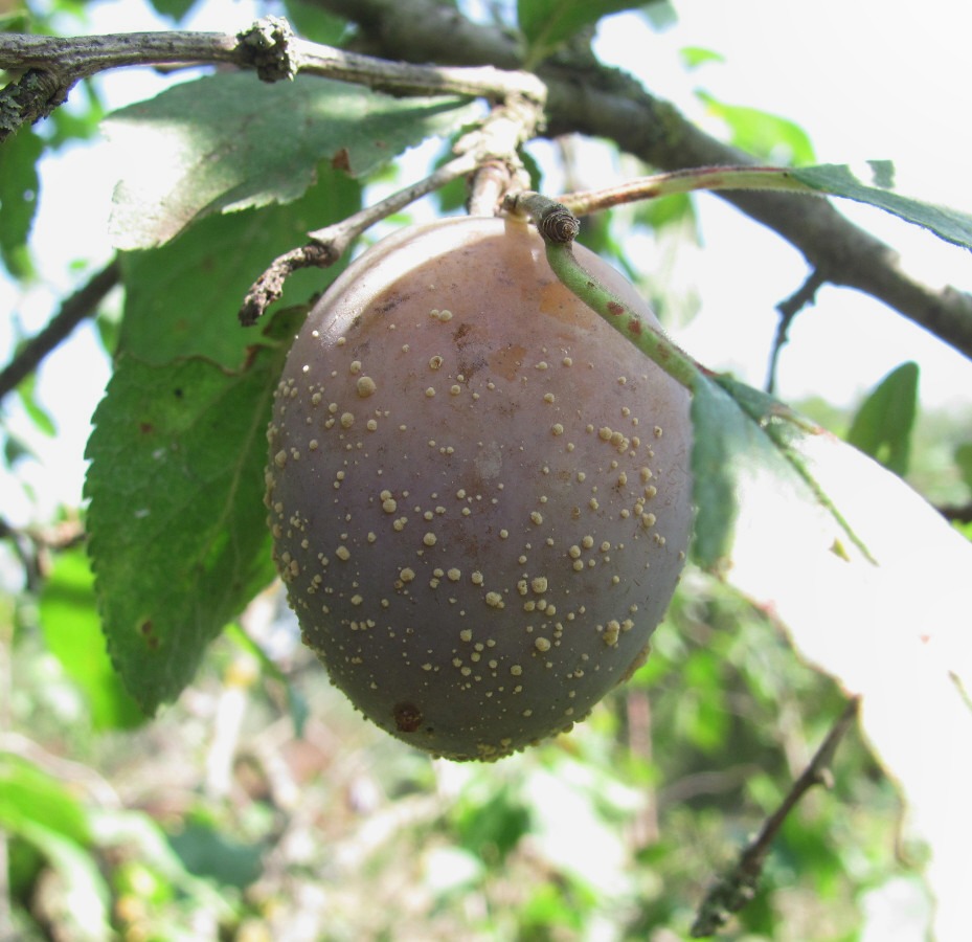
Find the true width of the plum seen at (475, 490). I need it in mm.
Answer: About 33 mm.
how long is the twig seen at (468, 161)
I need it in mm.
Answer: About 31 mm.
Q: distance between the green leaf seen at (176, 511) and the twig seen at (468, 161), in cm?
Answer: About 4.1 cm.
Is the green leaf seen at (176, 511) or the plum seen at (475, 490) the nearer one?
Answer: The plum.
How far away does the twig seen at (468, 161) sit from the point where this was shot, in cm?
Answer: About 13.1 cm.
